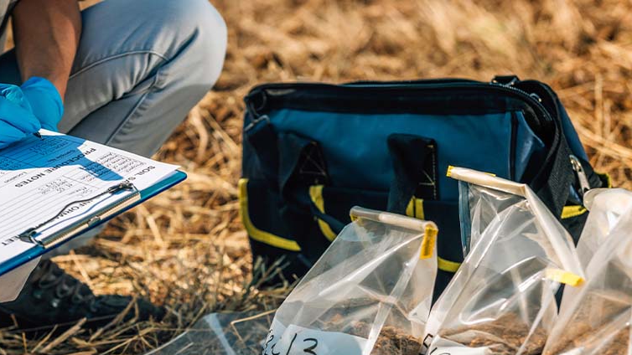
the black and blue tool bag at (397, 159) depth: 5 ft.
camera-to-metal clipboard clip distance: 4 ft.
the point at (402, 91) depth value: 5 ft.
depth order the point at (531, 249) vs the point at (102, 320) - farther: The point at (102, 320).
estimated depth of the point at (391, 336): 4 ft.
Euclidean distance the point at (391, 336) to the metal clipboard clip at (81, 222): 1 ft.
